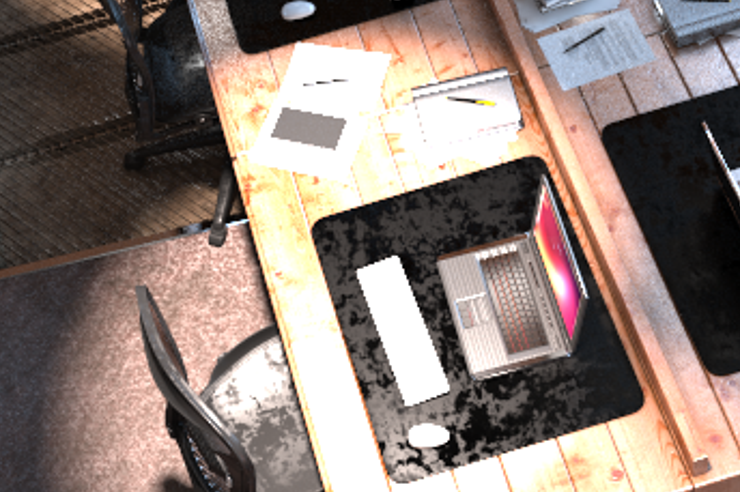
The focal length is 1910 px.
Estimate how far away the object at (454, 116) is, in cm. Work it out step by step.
Edges: (401, 135), (520, 109)
True span ≈ 34.9 cm
Span in the image = √((520 − 401)² + (135 − 109)²) = 122 px
Distance from the camera = focal length × true span ÷ span in the image = 1910 × 34.9 ÷ 122 = 546.4 cm
